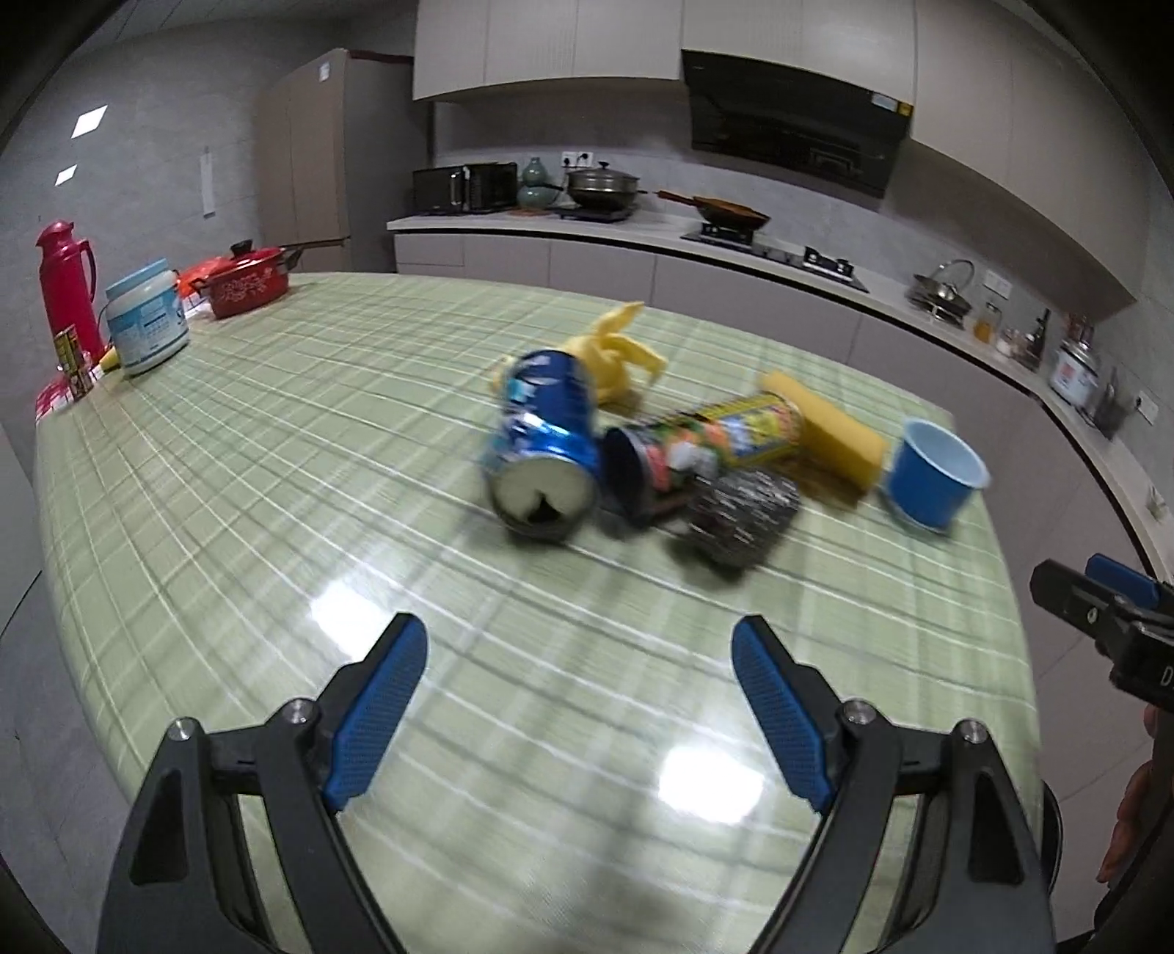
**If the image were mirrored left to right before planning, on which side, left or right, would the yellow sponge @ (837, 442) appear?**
Left.

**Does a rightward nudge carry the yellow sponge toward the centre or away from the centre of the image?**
Away from the centre.

